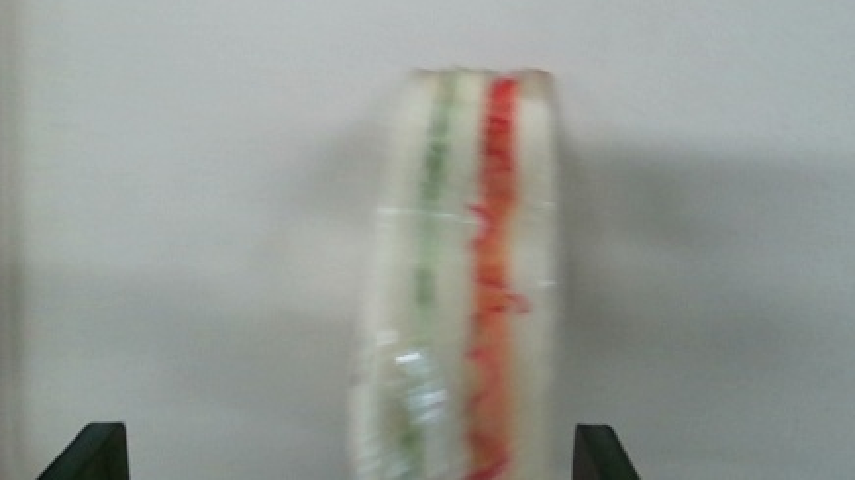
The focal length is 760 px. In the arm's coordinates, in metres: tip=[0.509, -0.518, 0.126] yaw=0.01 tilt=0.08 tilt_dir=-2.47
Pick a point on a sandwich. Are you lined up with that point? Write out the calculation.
Sandwich: at (455, 300)
Going straight down, the gripper lands at: (377, 350)
Gap right in the image ≈ 0.021 m
Gap up in the image ≈ 0.015 m
Image right, in the arm's axes = (cos(yaw), sin(yaw)) = (cos(0.01), sin(0.01)) = (1.000, 0.010)
Image up, in the arm's axes = (-sin(yaw), cos(yaw)) = (-0.010, 1.000)
Move = gap right * image right + gap up * image up = 0.021 * (1.000, 0.010) + 0.015 * (-0.010, 1.000) = (0.021, 0.015) m
Target = tip + move = (0.509, -0.518) + (0.021, 0.015) = (0.530, -0.503) m
Length of the move = sqrt(0.021^2 + 0.015^2) = 0.026 m
Lined up (within 0.02 m)? 0.026 >= 0.02, so no
